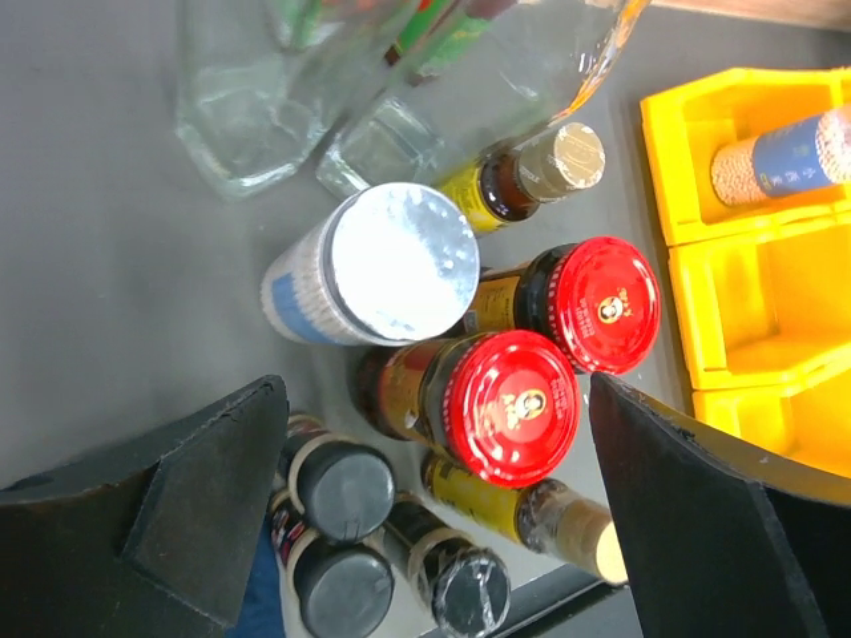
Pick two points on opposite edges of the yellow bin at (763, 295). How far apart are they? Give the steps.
True size ≈ 12.0 cm
Edge pixels: (758, 231), (783, 383)
Size in the image = √((783 - 758)² + (383 - 231)²) = 154 px
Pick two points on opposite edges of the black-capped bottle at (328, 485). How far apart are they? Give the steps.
True size ≈ 3.6 cm
Edge pixels: (308, 524), (351, 442)
Size in the image = √((351 - 308)² + (524 - 442)²) = 93 px
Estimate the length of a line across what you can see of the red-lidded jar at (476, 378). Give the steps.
True size ≈ 5.5 cm
Edge pixels: (443, 453), (497, 333)
Size in the image = √((497 - 443)² + (453 - 333)²) = 132 px
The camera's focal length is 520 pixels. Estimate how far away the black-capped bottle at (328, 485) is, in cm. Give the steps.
Depth = focal length × true size / size in the image = 520 × 3.6 / 93 = 20.1 cm
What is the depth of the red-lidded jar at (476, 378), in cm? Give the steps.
Depth = focal length × true size / size in the image = 520 × 5.5 / 132 = 21.7 cm
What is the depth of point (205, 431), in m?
0.101
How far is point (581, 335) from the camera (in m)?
0.233
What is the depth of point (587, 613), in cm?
40.1
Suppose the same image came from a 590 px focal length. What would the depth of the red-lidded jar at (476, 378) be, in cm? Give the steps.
Depth = focal length × true size / size in the image = 590 × 5.5 / 132 = 24.6 cm
